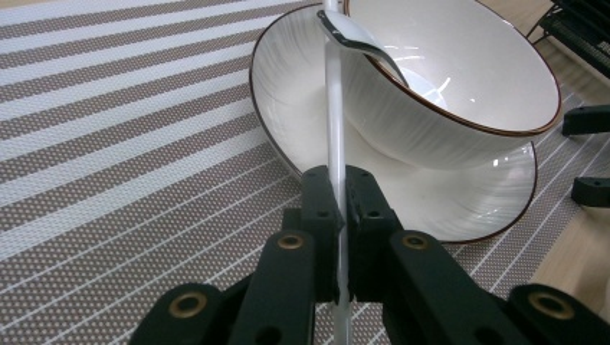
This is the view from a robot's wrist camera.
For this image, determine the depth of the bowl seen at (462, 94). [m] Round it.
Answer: Roughly 0.19 m
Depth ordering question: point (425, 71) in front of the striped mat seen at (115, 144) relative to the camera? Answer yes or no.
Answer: No
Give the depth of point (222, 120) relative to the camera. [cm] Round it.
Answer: Roughly 18 cm
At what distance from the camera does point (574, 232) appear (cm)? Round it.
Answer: Roughly 21 cm
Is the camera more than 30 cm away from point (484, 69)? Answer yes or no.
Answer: No
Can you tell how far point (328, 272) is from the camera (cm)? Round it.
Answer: Roughly 8 cm
